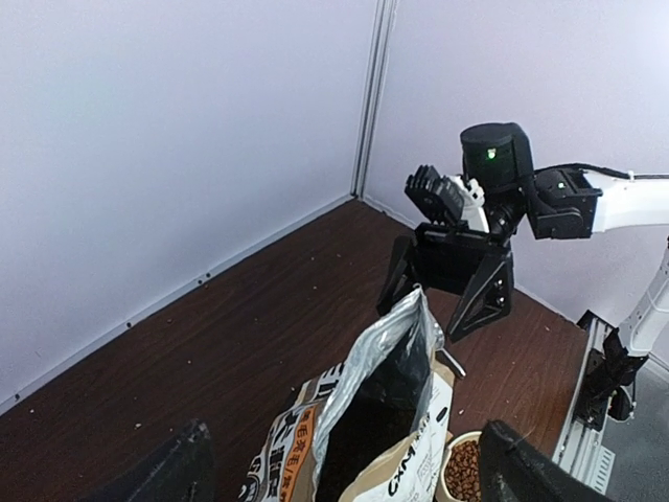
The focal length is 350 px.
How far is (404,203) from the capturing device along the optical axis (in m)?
0.940

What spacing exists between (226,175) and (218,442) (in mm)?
465

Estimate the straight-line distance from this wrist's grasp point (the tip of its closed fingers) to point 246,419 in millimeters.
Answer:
443

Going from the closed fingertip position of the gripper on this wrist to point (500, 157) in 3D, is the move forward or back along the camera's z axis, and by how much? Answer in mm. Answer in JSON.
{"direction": "forward", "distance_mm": 215}

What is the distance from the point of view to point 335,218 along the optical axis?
882 mm

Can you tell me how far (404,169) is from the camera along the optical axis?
0.887m

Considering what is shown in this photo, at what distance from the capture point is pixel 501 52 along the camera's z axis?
58.4cm

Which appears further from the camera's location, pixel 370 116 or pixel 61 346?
pixel 370 116

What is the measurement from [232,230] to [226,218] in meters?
0.039

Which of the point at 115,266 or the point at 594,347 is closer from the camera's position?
the point at 115,266

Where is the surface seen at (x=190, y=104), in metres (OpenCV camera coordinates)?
(-0.244, -0.253, 0.489)

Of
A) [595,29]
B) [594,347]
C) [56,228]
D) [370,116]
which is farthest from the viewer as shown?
[370,116]

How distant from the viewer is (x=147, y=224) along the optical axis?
0.536 m

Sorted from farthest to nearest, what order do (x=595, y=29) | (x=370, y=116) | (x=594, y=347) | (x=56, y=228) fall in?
(x=370, y=116)
(x=594, y=347)
(x=595, y=29)
(x=56, y=228)

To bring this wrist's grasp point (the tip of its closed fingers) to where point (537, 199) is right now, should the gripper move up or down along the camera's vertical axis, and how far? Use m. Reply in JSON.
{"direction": "up", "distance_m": 0.118}

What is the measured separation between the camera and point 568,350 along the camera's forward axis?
62.3 cm

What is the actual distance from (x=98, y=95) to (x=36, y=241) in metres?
0.228

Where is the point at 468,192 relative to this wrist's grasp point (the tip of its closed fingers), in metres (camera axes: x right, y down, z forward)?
(0.106, -0.112, 0.191)

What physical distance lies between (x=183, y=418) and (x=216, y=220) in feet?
1.244

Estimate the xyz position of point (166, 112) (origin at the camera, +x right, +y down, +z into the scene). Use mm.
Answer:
(-272, -231, 463)

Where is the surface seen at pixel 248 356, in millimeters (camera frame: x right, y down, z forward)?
(-158, 156, 557)

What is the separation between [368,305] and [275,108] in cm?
42.6

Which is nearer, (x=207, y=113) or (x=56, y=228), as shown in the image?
(x=56, y=228)

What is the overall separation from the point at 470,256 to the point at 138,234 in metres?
0.519

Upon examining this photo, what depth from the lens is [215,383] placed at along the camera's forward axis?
0.509 meters

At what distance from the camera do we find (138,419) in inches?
17.20

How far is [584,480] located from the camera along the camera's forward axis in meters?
0.410
